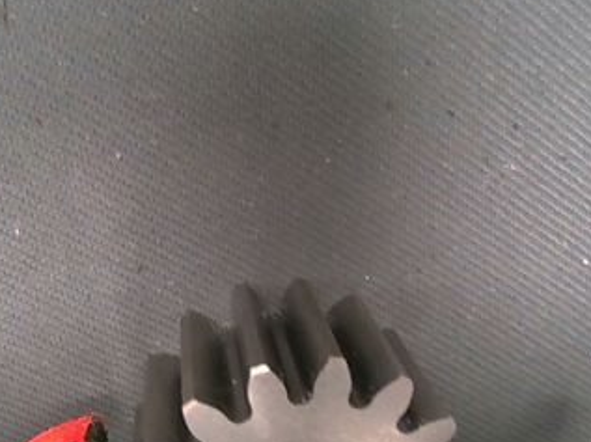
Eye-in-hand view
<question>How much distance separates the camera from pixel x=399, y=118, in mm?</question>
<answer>103 mm.</answer>
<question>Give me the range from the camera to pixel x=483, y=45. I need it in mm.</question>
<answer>102 mm.</answer>
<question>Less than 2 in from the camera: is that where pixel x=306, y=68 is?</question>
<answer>No.</answer>
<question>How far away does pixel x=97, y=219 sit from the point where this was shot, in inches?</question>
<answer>3.9 in.</answer>
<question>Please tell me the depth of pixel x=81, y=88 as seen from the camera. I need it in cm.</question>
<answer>9.4 cm.</answer>
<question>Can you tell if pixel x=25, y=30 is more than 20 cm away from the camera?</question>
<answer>No.</answer>
